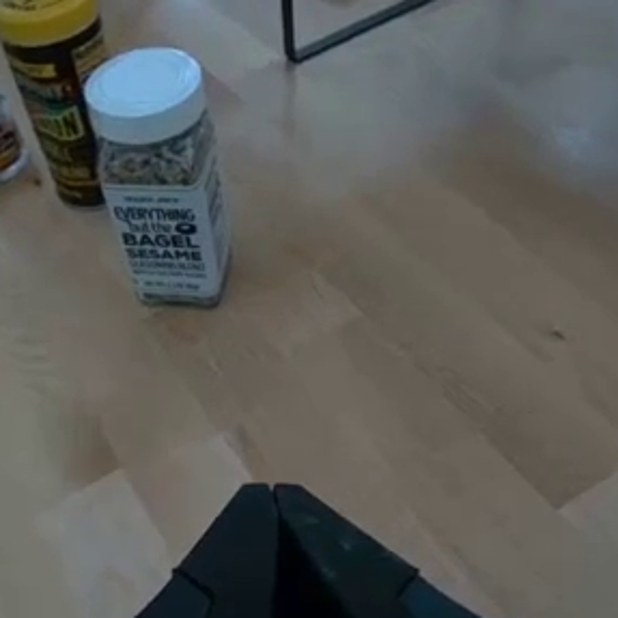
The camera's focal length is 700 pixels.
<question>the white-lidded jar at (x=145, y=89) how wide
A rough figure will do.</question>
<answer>About 46 mm.</answer>
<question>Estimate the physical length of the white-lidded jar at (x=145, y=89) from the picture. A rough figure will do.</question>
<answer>About 110 mm.</answer>
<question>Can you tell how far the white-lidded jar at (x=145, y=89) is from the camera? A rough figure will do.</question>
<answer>About 259 mm.</answer>
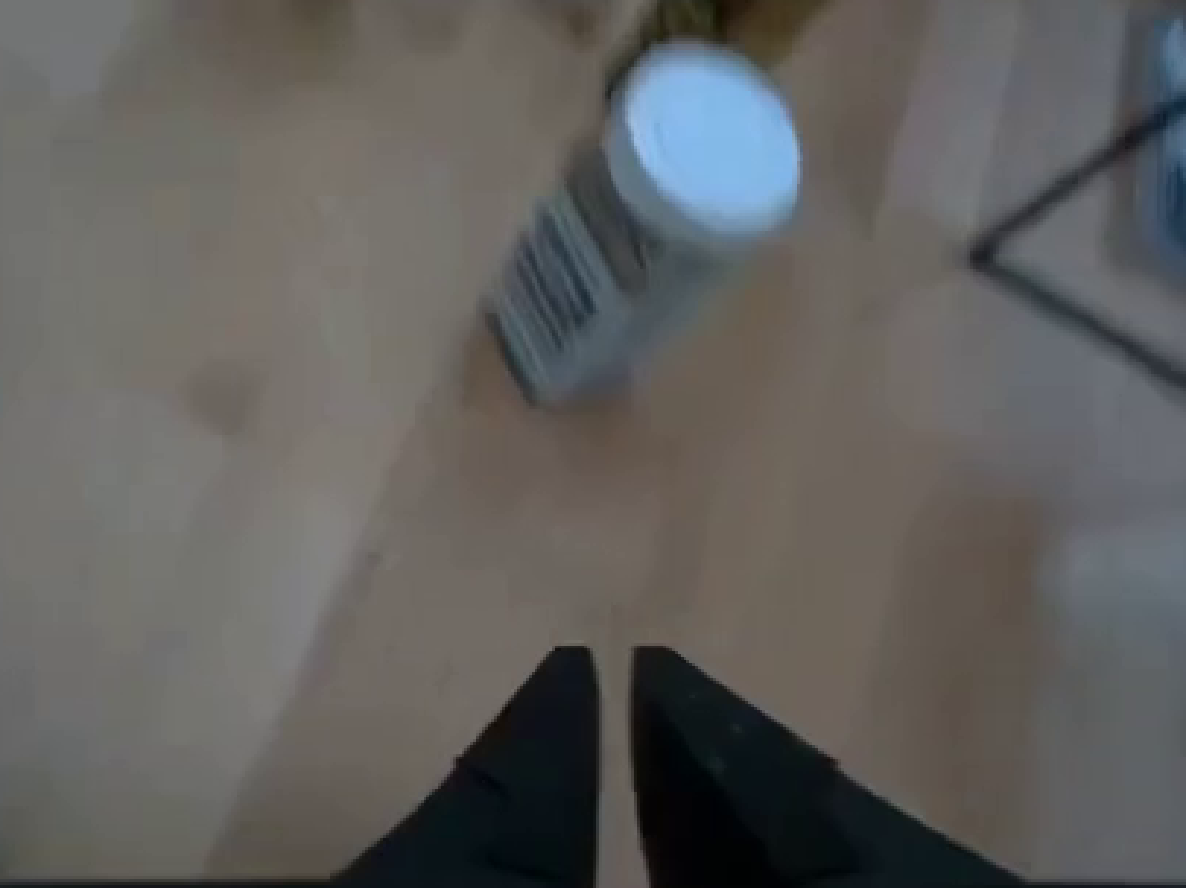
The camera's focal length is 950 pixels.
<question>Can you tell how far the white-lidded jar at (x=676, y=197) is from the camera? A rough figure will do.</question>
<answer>About 207 mm.</answer>
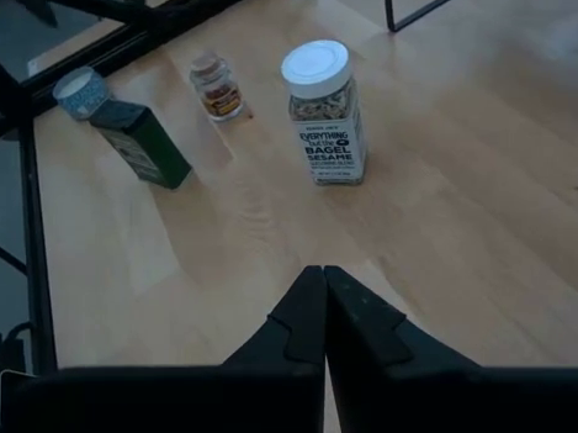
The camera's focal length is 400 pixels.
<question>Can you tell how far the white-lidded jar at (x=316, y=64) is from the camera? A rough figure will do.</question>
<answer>About 257 mm.</answer>
